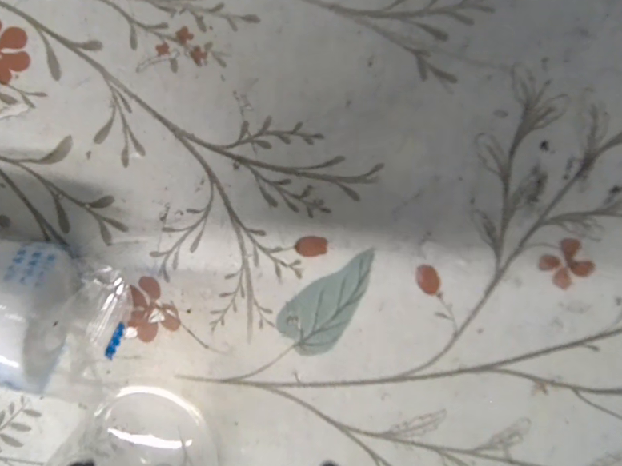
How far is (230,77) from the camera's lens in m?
0.132

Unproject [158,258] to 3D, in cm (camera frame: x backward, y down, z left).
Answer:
(-14.3, 0.6, 4.3)

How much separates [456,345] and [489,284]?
18 mm

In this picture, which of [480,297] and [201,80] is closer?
[201,80]

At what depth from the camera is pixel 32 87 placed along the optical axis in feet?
0.420

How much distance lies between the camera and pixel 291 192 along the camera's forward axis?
141mm

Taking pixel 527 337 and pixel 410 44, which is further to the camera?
pixel 527 337

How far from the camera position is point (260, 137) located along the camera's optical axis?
0.447ft

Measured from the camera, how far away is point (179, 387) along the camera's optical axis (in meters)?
0.155

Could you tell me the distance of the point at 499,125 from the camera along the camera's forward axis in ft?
0.459

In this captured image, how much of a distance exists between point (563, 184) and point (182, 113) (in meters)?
0.095

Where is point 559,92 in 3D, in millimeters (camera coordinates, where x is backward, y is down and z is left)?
(-139, -32, -56)

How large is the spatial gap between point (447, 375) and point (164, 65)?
108mm

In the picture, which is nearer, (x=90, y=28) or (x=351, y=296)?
(x=90, y=28)

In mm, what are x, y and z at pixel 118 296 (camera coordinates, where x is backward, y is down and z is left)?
(-145, 17, 54)

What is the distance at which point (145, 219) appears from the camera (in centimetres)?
14.0

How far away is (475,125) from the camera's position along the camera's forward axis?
0.139 metres

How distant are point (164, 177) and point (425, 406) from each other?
9.2cm

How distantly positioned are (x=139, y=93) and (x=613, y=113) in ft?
0.373

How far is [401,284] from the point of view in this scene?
0.150 meters

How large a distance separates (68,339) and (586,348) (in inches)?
5.22
